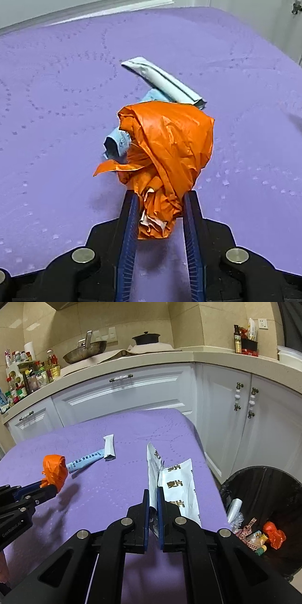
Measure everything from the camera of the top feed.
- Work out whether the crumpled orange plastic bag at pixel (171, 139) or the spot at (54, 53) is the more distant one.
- The spot at (54, 53)
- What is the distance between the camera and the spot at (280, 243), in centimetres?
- 15.4 centimetres
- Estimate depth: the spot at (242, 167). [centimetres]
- 18.9 centimetres
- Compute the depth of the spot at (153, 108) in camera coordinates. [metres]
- 0.117 metres
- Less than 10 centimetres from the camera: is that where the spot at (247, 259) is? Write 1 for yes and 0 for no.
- 1
